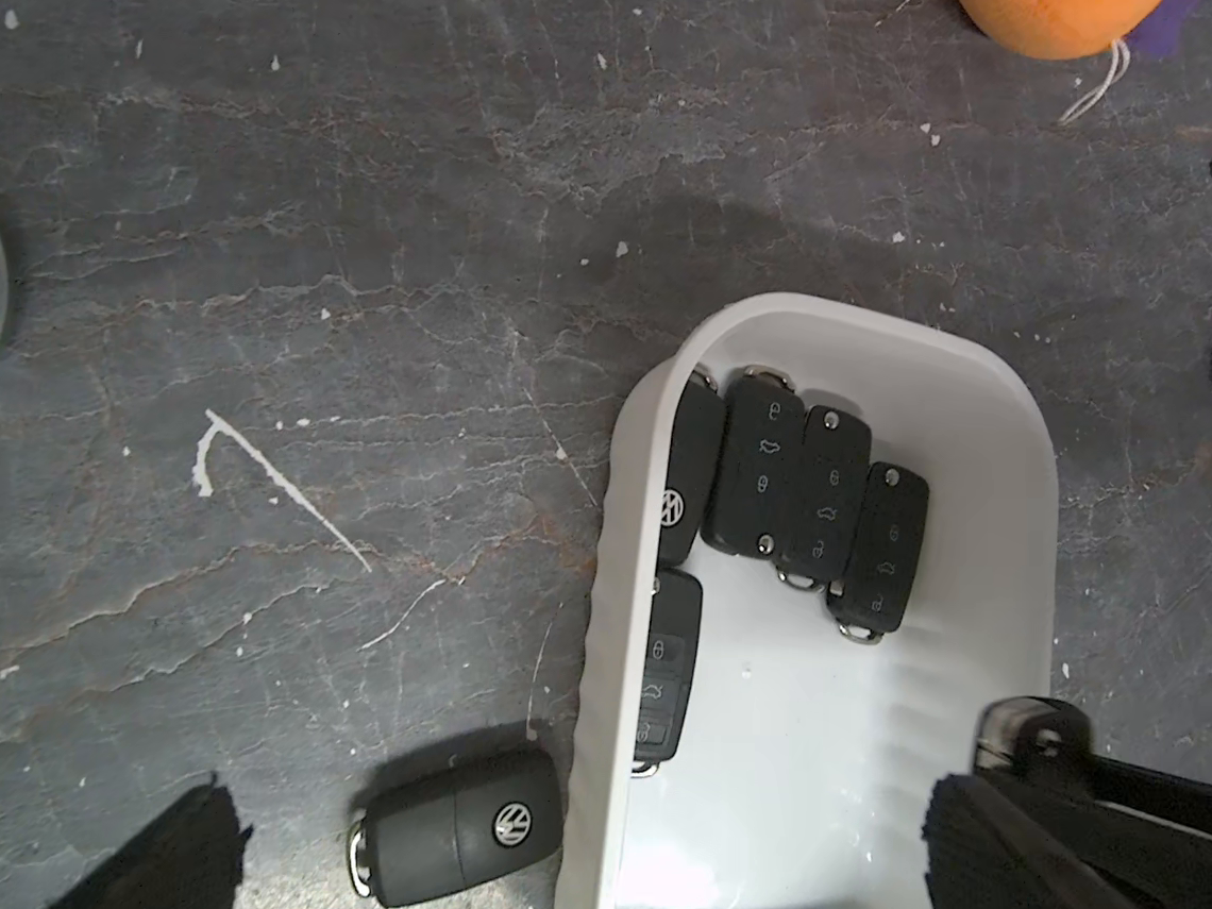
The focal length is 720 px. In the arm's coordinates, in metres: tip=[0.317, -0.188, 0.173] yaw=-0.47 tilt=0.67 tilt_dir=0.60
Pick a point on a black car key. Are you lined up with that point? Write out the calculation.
Black car key: at (474, 820)
Spot straight below the gripper: (416, 636)
Offset right in the image ≈ 0.018 m
Offset up in the image ≈ -0.053 m
Image right, in the arm's axes = (cos(yaw), sin(yaw)) = (cos(-0.47), sin(-0.47)) = (0.892, -0.453)
Image up, in the arm's axes = (-sin(yaw), cos(yaw)) = (0.453, 0.892)
Move = offset right × image right + offset up × image up = 0.018 × (0.892, -0.453) + (-0.053) × (0.453, 0.892) = (-0.008, -0.055) m
Target = tip + move = (0.317, -0.188) + (-0.008, -0.055) = (0.309, -0.243) m
Distance to move = √((-0.008)² + (-0.055)²) = 0.056 m
Lined up (within 0.02 m)? 0.056 ≥ 0.02, so no
